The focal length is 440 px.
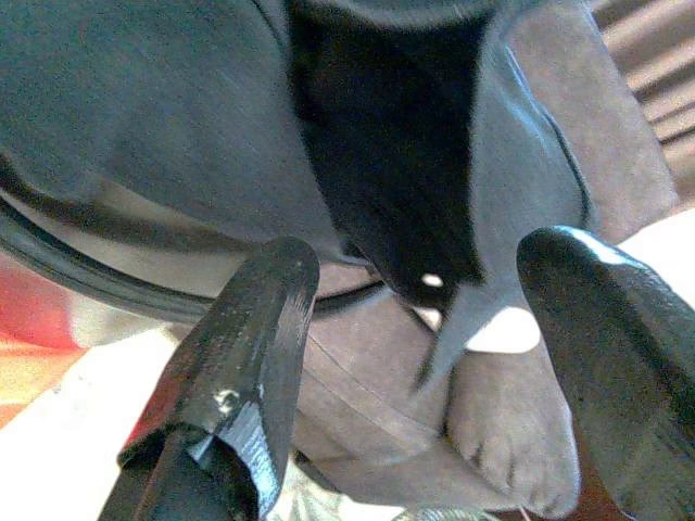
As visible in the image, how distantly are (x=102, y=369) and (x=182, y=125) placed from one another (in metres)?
0.796

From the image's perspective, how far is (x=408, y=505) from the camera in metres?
0.903

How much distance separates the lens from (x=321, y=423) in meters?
0.794

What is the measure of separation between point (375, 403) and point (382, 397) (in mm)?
15

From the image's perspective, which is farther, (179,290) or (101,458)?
(101,458)

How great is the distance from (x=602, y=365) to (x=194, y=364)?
6.3cm

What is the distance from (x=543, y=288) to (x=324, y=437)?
83.6 centimetres

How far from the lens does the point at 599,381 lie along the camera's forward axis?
0.073m

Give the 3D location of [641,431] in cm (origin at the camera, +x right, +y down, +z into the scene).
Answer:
(4.1, 2.5, 6.3)

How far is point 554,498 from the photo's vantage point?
778mm

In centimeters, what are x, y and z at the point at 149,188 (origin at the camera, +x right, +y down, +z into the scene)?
(-5.4, -1.8, 12.0)

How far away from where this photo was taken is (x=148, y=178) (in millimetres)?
118

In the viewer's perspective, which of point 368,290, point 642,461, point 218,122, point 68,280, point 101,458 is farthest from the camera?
point 101,458

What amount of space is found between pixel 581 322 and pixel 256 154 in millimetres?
98

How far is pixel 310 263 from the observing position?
91 millimetres

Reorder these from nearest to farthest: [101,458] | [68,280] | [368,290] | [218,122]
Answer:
[218,122] < [68,280] < [368,290] < [101,458]

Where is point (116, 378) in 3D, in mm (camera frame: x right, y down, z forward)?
(-412, 219, 781)

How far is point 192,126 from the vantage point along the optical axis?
0.114 meters

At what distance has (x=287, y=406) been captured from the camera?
0.233 ft

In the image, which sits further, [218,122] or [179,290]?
[179,290]

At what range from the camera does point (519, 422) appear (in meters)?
0.792

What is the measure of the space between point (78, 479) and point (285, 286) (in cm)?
80.6

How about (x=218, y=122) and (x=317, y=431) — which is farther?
(x=317, y=431)
